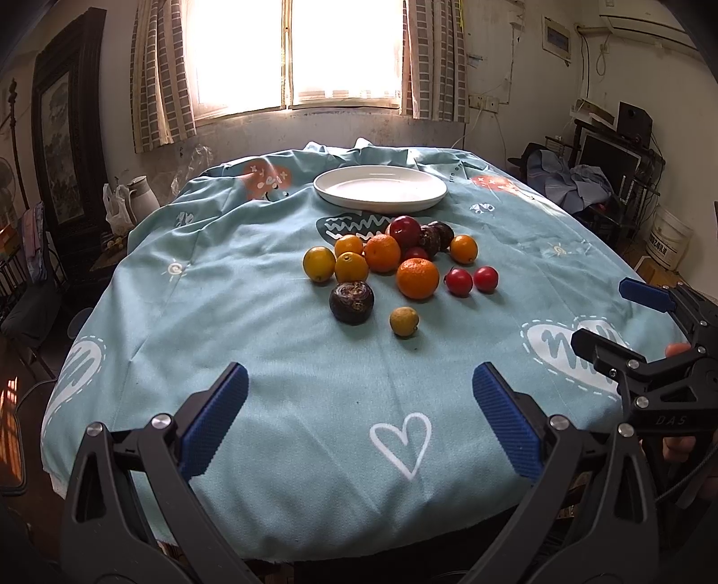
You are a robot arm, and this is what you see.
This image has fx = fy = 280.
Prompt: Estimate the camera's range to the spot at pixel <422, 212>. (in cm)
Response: around 45 centimetres

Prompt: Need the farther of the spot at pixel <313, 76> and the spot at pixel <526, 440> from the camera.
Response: the spot at pixel <313, 76>

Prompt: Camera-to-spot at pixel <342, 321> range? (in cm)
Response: around 27 centimetres

